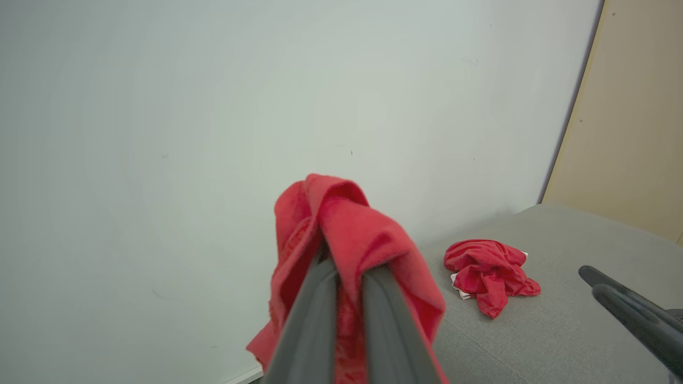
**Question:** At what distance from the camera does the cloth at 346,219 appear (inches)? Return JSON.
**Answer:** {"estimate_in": 3.5}

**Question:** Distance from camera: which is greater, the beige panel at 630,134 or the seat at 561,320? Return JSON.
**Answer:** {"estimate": "beige panel"}

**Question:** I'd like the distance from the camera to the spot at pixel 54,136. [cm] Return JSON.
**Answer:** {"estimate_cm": 32.0}

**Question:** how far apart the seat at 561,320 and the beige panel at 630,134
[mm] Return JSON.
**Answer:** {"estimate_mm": 1175}

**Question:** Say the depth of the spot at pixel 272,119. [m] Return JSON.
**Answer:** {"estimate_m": 0.483}

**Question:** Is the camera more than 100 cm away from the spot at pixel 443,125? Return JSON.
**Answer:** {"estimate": false}

